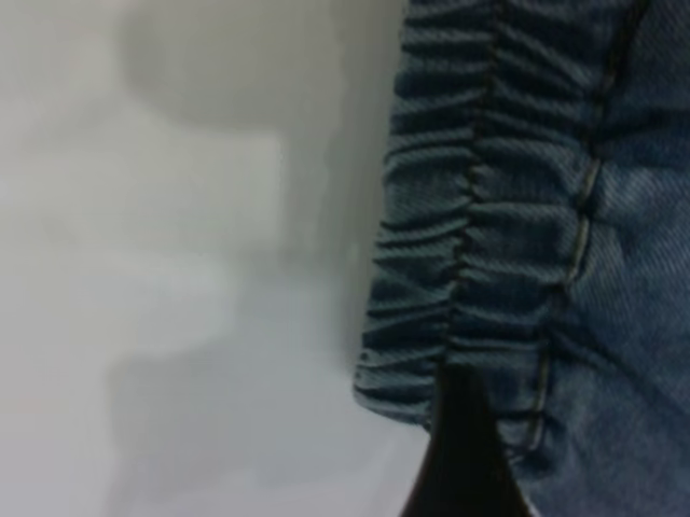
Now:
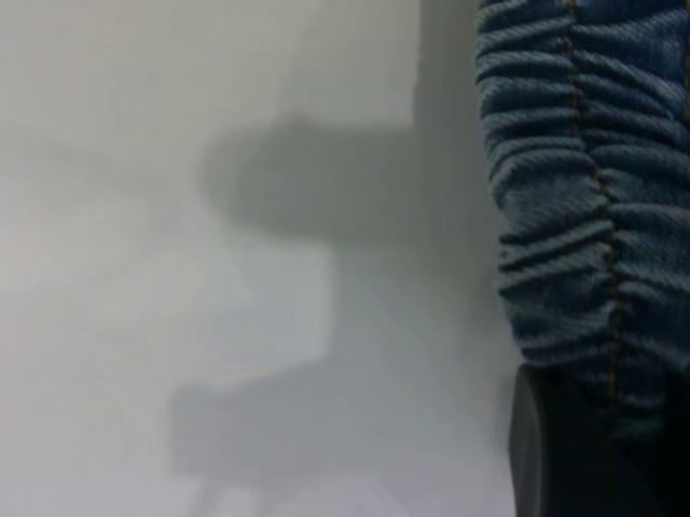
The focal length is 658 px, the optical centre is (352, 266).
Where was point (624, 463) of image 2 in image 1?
on the gripper
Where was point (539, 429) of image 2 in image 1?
on the gripper
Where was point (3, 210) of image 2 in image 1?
out of view
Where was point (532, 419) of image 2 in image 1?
on the gripper
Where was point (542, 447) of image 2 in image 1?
on the gripper
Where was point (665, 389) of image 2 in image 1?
on the gripper
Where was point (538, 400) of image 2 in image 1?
on the gripper
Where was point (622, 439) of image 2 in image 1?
on the gripper
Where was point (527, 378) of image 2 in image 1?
on the gripper
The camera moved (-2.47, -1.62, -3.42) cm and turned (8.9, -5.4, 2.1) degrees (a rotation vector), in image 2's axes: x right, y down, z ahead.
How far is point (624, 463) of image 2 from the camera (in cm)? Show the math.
Same point in image 1: it moves with the camera, so can't triangulate
Depth ≈ 9.2 cm
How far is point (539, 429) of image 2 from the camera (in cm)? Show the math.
Same point in image 1: it moves with the camera, so can't triangulate
Depth ≈ 10.3 cm
